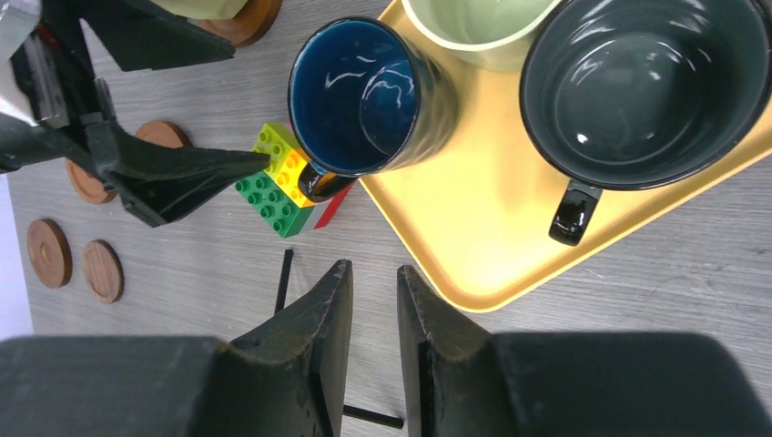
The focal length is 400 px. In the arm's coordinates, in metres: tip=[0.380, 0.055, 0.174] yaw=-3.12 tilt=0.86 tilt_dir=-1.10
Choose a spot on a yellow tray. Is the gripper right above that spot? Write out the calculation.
Yellow tray: pixel (467, 204)
Going straight down, the gripper lands at: (475, 224)
Error right in the picture ≈ -0.007 m
Error up in the picture ≈ 0.015 m
Picture right, in the arm's axes = (cos(yaw), sin(yaw)) = (cos(-3.12), sin(-3.12)) = (-1.000, -0.022)
Picture up, in the arm's axes = (-sin(yaw), cos(yaw)) = (0.022, -1.000)
Move = error right × picture right + error up × picture up = -0.007 × (-1.000, -0.022) + 0.015 × (0.022, -1.000) = (0.007, -0.015) m
Goal = tip + move = (0.380, 0.055) + (0.007, -0.015) = (0.387, 0.040) m
Distance to move = √(0.007² + (-0.015)²) = 0.017 m
Lined up (within 0.02 m)? 0.017 < 0.02, so yes
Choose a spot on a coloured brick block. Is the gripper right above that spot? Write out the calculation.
Coloured brick block: pixel (277, 141)
Going straight down, the gripper lands at: (475, 224)
Error right in the picture ≈ -0.138 m
Error up in the picture ≈ 0.062 m
Picture right, in the arm's axes = (cos(yaw), sin(yaw)) = (cos(-3.12), sin(-3.12)) = (-1.000, -0.022)
Picture up, in the arm's axes = (-sin(yaw), cos(yaw)) = (0.022, -1.000)
Move = error right × picture right + error up × picture up = -0.138 × (-1.000, -0.022) + 0.062 × (0.022, -1.000) = (0.139, -0.059) m
Goal = tip + move = (0.380, 0.055) + (0.139, -0.059) = (0.519, -0.004) m
Distance to move = √(0.139² + (-0.059)²) = 0.151 m
Lined up (within 0.02 m)? 0.151 ≥ 0.02, so no
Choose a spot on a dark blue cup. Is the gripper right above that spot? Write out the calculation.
Dark blue cup: pixel (373, 104)
Going straight down, the gripper lands at: (475, 224)
Error right in the picture ≈ -0.074 m
Error up in the picture ≈ 0.090 m
Picture right, in the arm's axes = (cos(yaw), sin(yaw)) = (cos(-3.12), sin(-3.12)) = (-1.000, -0.022)
Picture up, in the arm's axes = (-sin(yaw), cos(yaw)) = (0.022, -1.000)
Move = error right × picture right + error up × picture up = -0.074 × (-1.000, -0.022) + 0.090 × (0.022, -1.000) = (0.076, -0.088) m
Goal = tip + move = (0.380, 0.055) + (0.076, -0.088) = (0.456, -0.033) m
Distance to move = √(0.076² + (-0.088)²) = 0.116 m
Lined up (within 0.02 m)? 0.116 ≥ 0.02, so no
